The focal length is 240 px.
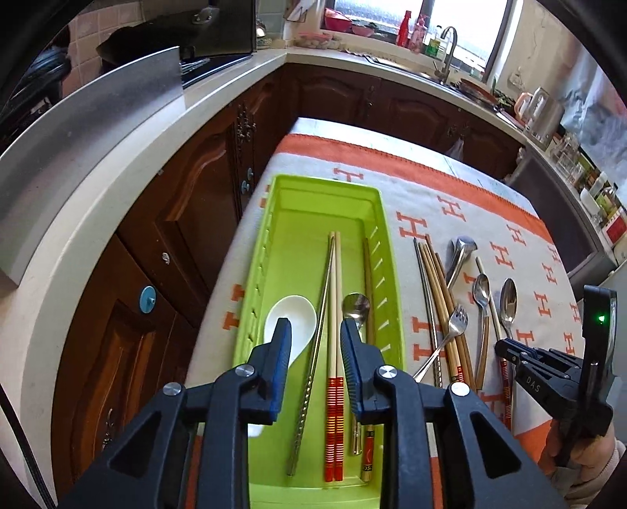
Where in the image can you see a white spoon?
(289, 317)

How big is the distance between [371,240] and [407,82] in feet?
2.600

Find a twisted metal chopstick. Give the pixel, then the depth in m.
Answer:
[309, 376], 0.180 m

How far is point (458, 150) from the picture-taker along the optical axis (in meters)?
0.800

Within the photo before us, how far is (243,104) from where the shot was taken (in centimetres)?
43.9

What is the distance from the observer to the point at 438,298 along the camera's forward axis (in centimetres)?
23.6

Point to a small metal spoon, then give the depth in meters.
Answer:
(356, 305), 0.208 meters

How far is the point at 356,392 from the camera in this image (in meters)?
0.072

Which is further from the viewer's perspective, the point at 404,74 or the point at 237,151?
the point at 404,74

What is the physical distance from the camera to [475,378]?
0.193 m

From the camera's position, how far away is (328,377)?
0.182 m

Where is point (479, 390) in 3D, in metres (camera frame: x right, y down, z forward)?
(0.178, 0.133, 0.185)

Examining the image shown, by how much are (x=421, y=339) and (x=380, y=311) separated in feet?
0.191

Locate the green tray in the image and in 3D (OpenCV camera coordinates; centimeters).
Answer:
(388,243), at (7.0, -2.1, 21.2)

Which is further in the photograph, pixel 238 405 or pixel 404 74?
pixel 404 74

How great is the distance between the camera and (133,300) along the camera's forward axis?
231 mm

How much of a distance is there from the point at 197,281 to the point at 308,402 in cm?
35.4

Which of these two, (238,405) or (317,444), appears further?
(317,444)

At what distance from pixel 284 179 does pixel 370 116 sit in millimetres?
758

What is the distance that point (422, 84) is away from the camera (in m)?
0.624

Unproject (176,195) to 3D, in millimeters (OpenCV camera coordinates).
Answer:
(-199, -103, 303)
